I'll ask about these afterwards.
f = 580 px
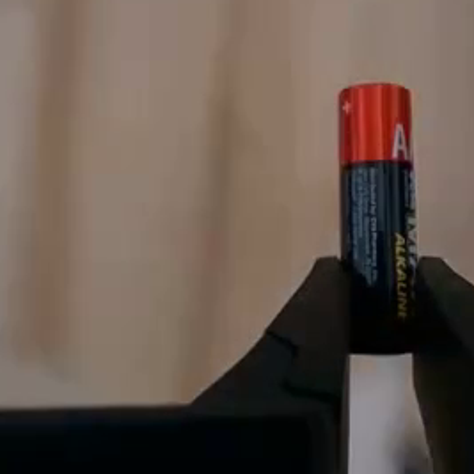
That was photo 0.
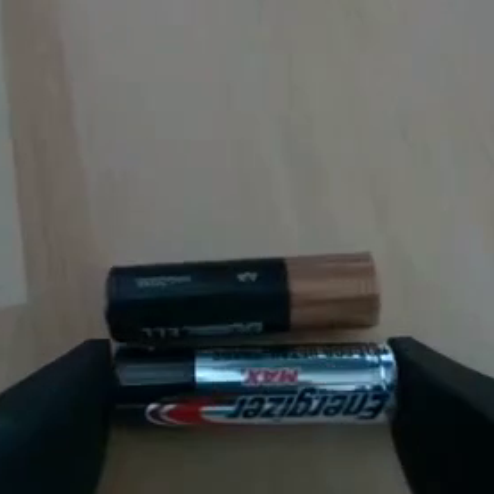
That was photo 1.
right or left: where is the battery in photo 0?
Right
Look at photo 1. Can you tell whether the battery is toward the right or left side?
Right
